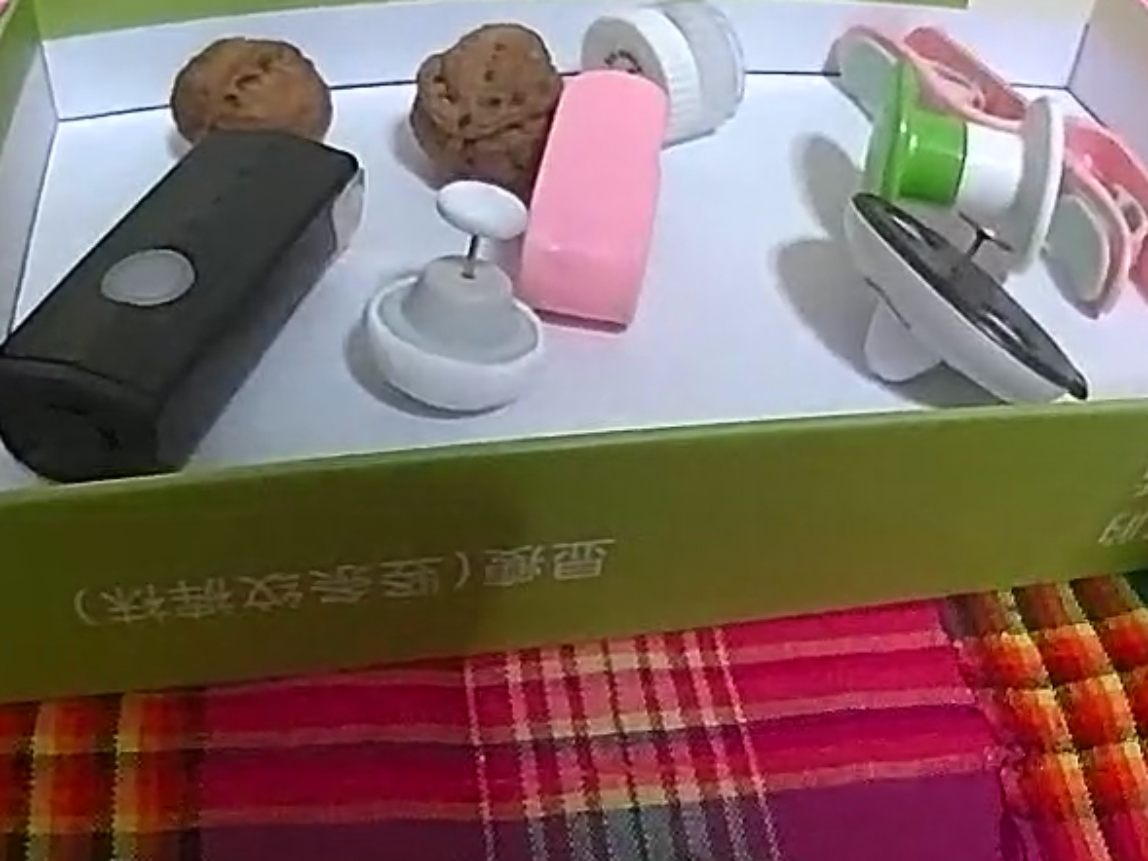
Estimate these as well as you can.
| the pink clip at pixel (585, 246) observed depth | 16.6 cm |
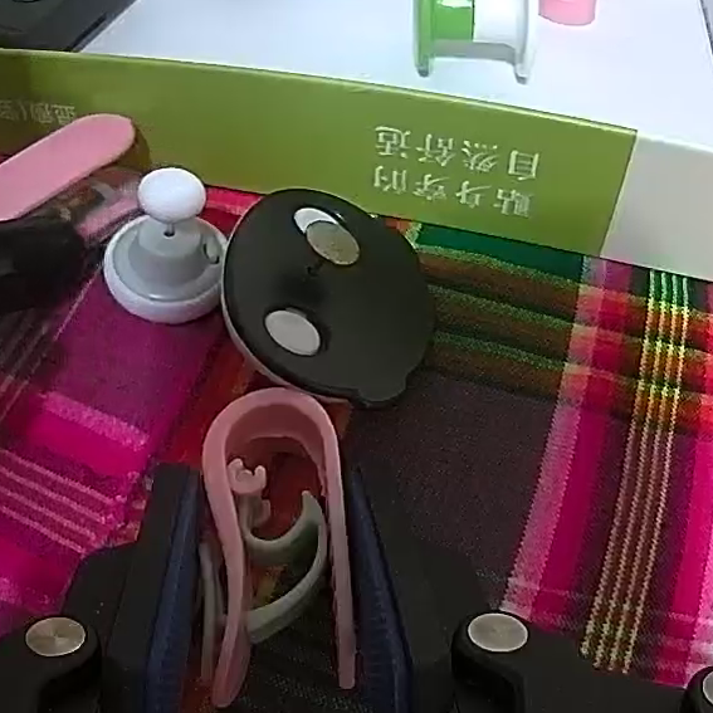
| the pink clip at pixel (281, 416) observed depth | 12.1 cm |
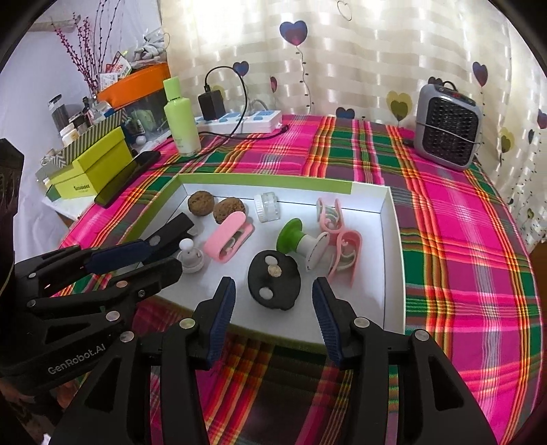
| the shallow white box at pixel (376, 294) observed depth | 14.2 cm |
